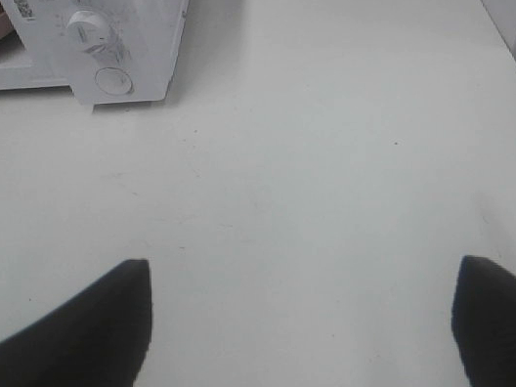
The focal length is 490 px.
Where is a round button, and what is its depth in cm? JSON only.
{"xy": [112, 81], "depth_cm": 50.5}
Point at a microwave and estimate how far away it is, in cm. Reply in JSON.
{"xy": [95, 18], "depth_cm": 44.2}
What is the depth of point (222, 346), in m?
0.365
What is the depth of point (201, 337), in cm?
37.0
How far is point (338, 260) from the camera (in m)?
0.408
